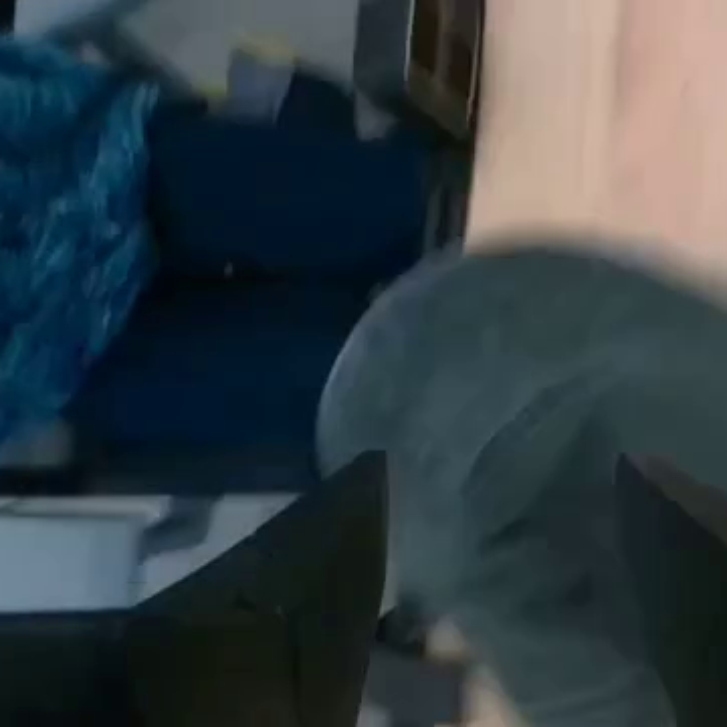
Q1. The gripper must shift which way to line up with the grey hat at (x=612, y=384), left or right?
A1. right

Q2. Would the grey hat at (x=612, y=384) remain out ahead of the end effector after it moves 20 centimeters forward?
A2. No

